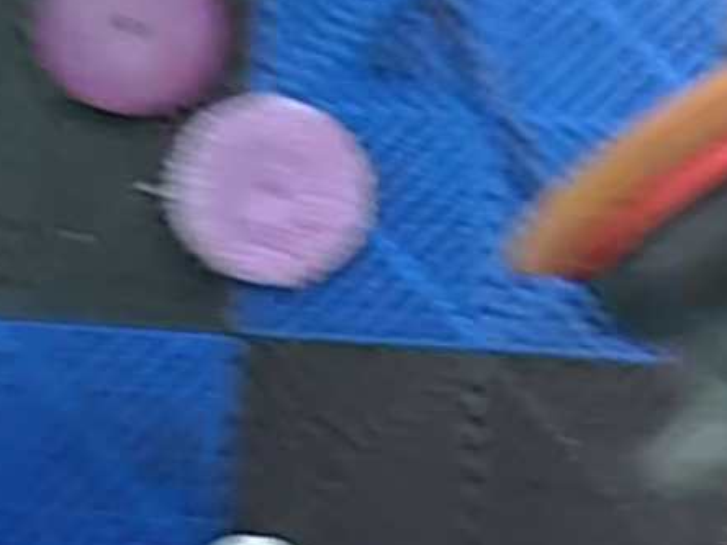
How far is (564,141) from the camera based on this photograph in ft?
3.328

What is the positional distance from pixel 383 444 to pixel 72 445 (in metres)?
0.250

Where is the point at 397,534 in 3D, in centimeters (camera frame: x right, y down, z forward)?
(2.6, 20.6, 94.5)

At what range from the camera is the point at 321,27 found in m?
1.019

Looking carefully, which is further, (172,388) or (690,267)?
(172,388)

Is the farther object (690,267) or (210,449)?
(210,449)

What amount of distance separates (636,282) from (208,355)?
0.554 meters

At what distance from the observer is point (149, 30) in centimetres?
100.1

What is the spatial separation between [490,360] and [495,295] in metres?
0.054

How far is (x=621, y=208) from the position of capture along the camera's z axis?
45.8 centimetres

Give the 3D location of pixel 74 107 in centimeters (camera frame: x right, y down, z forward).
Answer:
(-24.8, -14.2, 100.5)

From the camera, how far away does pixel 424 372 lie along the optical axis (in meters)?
0.974

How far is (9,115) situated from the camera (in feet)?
3.296

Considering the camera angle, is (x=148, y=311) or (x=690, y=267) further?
(x=148, y=311)

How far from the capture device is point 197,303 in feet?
3.169

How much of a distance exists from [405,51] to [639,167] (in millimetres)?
586

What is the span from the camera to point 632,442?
97.1 cm

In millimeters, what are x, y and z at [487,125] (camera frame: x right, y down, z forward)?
(105, -125, 1013)

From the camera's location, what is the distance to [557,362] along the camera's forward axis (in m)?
0.980

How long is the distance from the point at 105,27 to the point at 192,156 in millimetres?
138

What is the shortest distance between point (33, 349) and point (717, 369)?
0.643 meters
